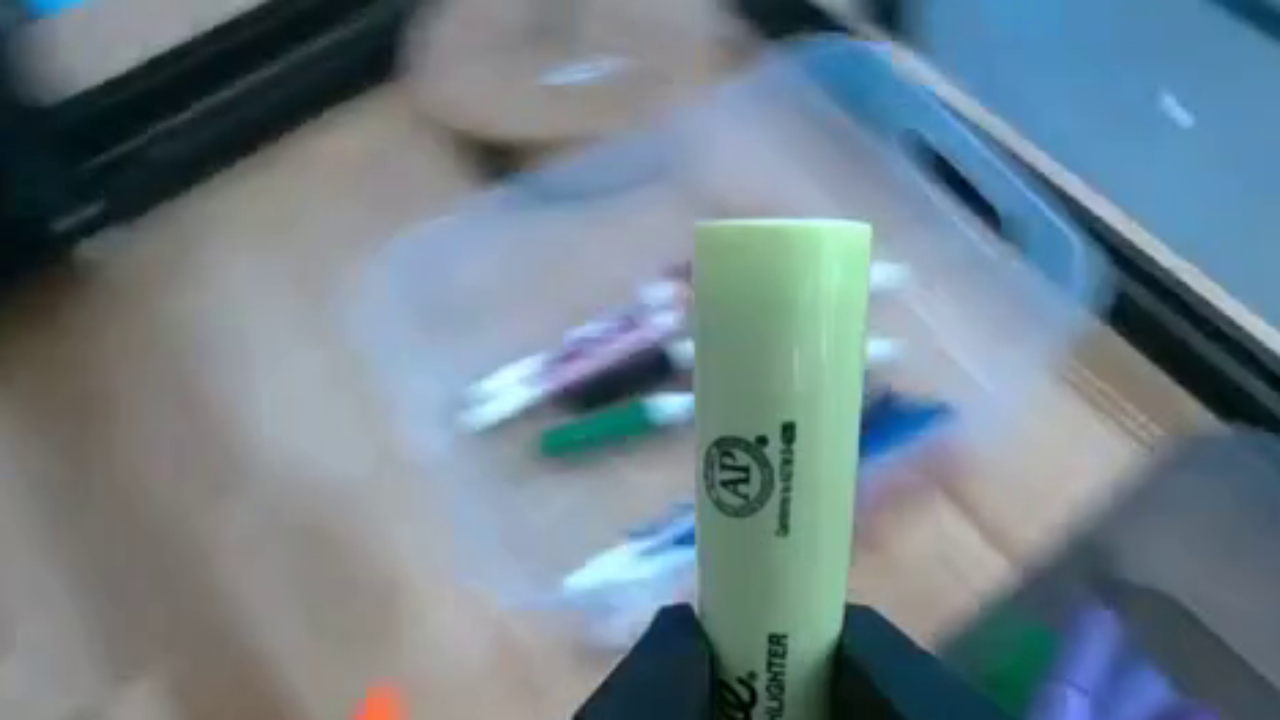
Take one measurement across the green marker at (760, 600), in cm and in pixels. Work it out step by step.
Actual size ≈ 1.4 cm
Edges: (698, 600), (843, 600)
Apparent size = 843 − 698 = 145 px
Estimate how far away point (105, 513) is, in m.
0.346
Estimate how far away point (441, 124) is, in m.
0.423
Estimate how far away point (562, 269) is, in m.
0.373
